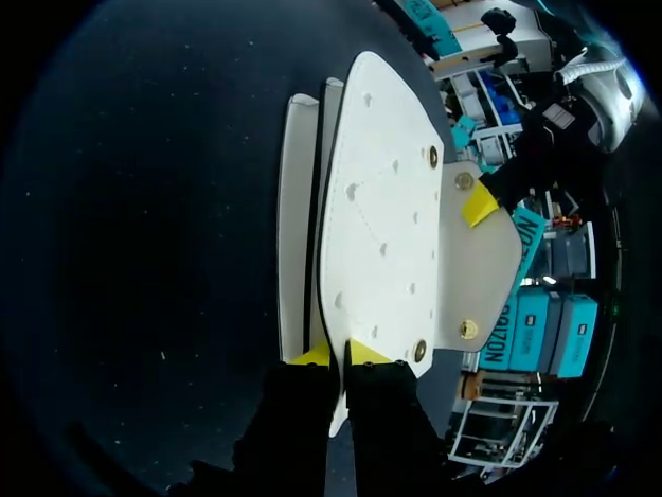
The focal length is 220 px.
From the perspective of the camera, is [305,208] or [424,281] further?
[424,281]

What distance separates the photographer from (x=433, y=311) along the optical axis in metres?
0.178

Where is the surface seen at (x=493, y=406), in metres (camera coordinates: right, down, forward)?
(1.837, 1.791, 1.573)

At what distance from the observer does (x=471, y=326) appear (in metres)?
0.169

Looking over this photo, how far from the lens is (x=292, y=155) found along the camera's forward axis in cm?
12.0

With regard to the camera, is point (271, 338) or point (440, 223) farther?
point (440, 223)

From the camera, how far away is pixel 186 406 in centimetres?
6.7

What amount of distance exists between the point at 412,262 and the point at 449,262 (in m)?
0.064

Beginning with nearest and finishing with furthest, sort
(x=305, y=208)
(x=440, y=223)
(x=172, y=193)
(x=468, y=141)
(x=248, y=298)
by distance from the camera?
(x=172, y=193), (x=248, y=298), (x=305, y=208), (x=440, y=223), (x=468, y=141)

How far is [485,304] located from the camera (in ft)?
0.533

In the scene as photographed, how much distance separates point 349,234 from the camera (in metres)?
0.100

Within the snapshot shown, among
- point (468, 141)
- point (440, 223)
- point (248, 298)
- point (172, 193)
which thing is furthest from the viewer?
point (468, 141)

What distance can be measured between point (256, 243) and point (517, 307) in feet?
3.329

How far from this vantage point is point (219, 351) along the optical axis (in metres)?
0.085

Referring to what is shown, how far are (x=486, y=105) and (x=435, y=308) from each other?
3335 mm

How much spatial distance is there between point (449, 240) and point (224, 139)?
0.191 meters

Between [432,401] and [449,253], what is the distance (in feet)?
0.896

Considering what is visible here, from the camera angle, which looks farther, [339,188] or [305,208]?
[305,208]

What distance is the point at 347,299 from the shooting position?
4.02 inches

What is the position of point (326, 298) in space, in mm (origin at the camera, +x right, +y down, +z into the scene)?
(-2, 21, 92)

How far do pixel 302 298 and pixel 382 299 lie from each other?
45 millimetres

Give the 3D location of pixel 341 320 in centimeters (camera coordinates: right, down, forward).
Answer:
(0.5, 3.3, 9.9)

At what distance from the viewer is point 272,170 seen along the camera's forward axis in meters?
0.113
